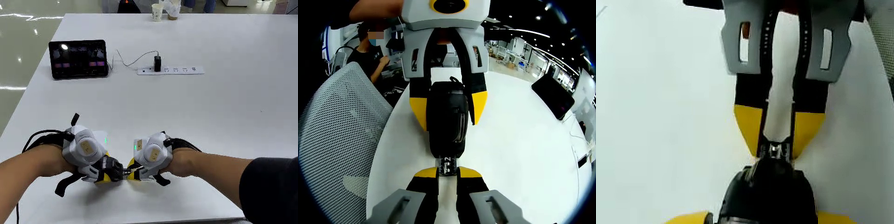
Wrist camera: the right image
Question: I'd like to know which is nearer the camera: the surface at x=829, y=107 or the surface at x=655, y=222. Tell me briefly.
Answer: The surface at x=655, y=222 is nearer the lens.

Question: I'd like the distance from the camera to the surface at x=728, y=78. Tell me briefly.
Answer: The camera is 22.4 centimeters from the surface at x=728, y=78.

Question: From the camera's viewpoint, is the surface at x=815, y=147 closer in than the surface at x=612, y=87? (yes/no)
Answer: Yes.

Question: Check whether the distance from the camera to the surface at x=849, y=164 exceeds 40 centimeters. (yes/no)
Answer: No.

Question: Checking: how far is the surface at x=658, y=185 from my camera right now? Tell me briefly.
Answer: 17.5 centimeters or so.

